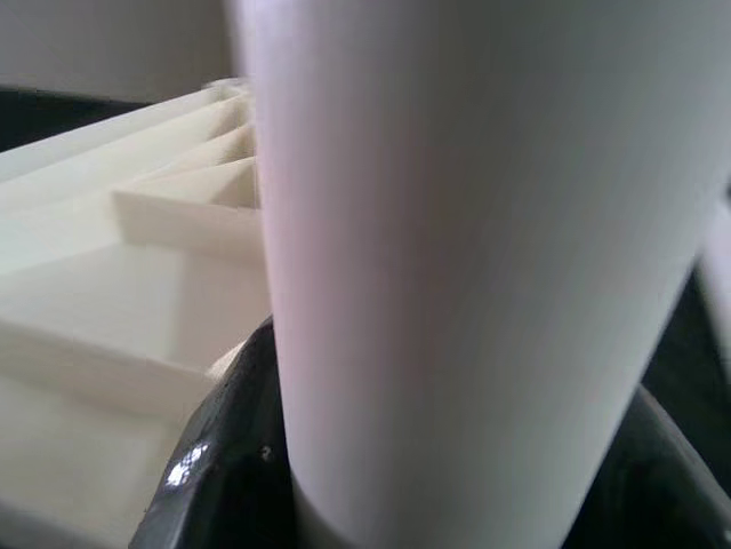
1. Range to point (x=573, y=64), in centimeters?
That's 4 cm.
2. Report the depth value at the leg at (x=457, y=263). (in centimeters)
The leg at (x=457, y=263) sits about 5 cm away.
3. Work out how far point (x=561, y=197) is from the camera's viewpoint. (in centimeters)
Close to 5 cm.
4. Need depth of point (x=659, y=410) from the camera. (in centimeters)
6 cm from the camera.
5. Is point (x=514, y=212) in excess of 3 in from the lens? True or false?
false
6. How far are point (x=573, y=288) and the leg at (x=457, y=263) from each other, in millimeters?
That's roughly 14 mm.
